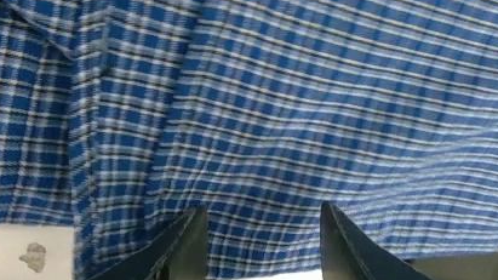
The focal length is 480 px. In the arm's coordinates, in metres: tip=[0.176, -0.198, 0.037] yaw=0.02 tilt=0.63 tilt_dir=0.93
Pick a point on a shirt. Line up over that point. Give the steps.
Shirt: at (358, 47)
Going straight down, the gripper lands at: (249, 203)
Gap right in the image ≈ 0.034 m
Gap up in the image ≈ 0.049 m
Image right, in the arm's axes = (cos(yaw), sin(yaw)) = (cos(0.02), sin(0.02)) = (1.000, 0.020)
Image up, in the arm's axes = (-sin(yaw), cos(yaw)) = (-0.020, 1.000)
Move = gap right × image right + gap up × image up = 0.034 × (1.000, 0.020) + 0.049 × (-0.020, 1.000) = (0.033, 0.050) m
Target = tip + move = (0.176, -0.198) + (0.033, 0.050) = (0.209, -0.148) m
Distance to move = √(0.033² + 0.050²) = 0.060 m
Lined up before the move (within 0.02 m)? 0.060 ≥ 0.02, so no
